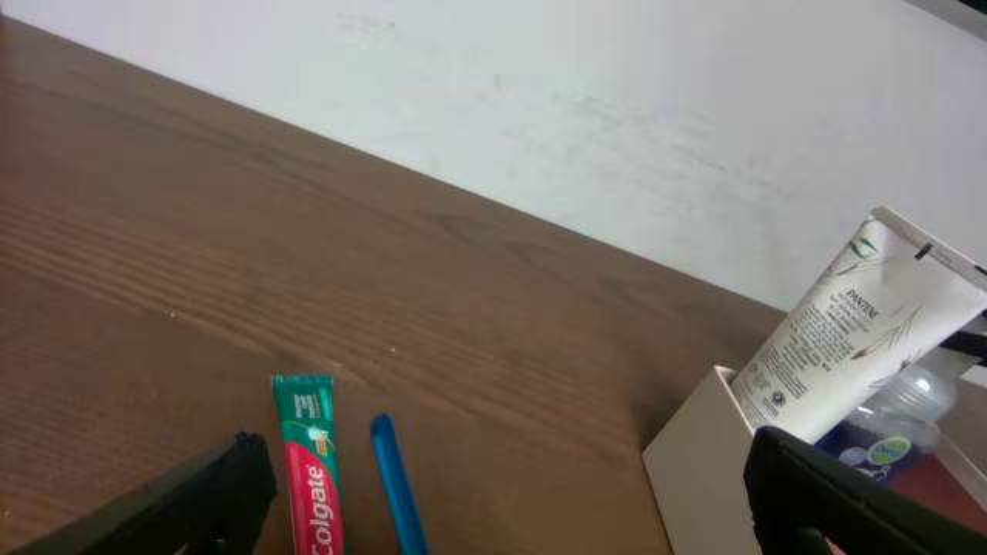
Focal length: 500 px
Q: If the arm picks up the green packet at (303, 392) and sets it down on the white Pantene tube, is its sideways motion in the image leftward?
1. yes
2. no
A: 2
Q: If something struck the white Pantene tube on its right as seen in the photo, would the white Pantene tube move toward the middle or the edge of the frame?
1. the edge
2. the middle
A: 2
